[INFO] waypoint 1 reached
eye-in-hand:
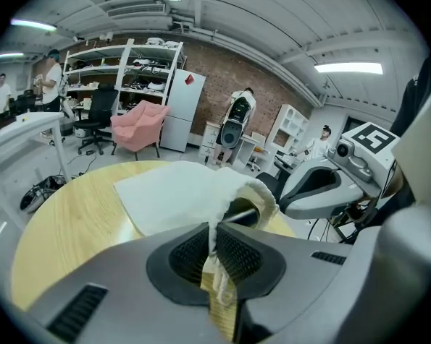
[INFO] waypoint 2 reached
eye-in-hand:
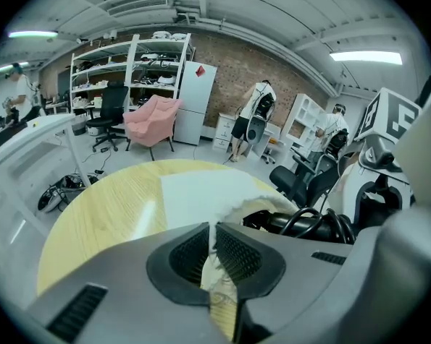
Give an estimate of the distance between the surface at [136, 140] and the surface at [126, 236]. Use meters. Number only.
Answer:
1.69
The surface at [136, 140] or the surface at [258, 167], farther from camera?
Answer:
surface at [258, 167]
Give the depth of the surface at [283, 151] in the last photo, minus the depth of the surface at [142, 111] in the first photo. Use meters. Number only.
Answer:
1.18
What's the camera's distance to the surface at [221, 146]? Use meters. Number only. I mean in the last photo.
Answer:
2.48
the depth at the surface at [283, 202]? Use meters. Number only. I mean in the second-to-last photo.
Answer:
0.12
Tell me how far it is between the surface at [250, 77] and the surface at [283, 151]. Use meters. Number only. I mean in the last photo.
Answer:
2.09
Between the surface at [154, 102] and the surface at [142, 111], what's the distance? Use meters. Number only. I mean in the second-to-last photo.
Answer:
0.72
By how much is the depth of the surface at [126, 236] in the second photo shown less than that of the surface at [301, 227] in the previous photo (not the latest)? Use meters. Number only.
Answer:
1.44
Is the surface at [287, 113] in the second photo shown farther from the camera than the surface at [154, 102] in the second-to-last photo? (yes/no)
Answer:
Yes.
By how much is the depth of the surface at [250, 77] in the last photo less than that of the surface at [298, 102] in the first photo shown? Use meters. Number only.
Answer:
0.63
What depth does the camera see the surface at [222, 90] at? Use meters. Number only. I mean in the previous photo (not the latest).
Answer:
2.33
